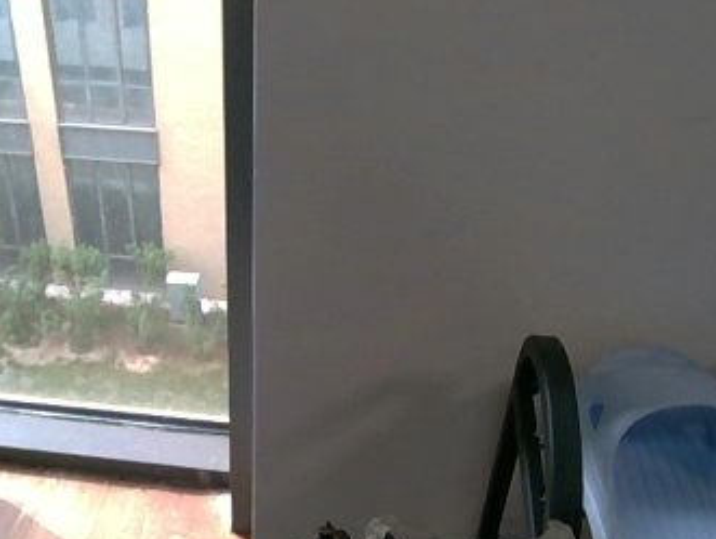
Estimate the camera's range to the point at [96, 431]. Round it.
45 in
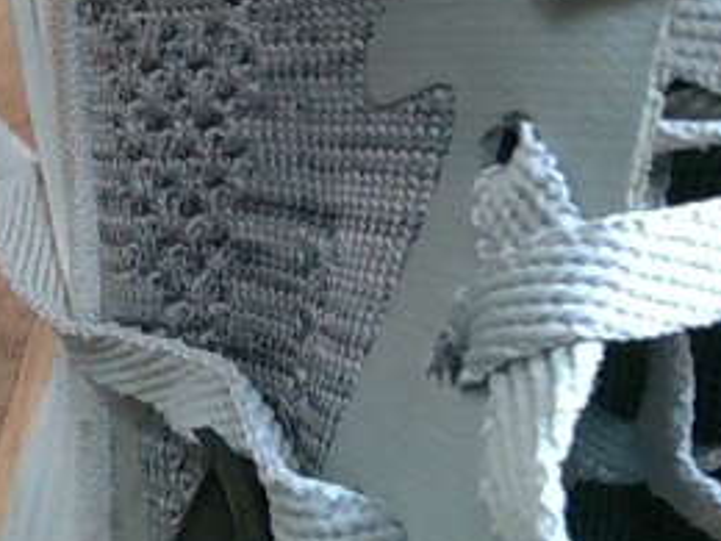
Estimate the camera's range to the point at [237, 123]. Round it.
4 in
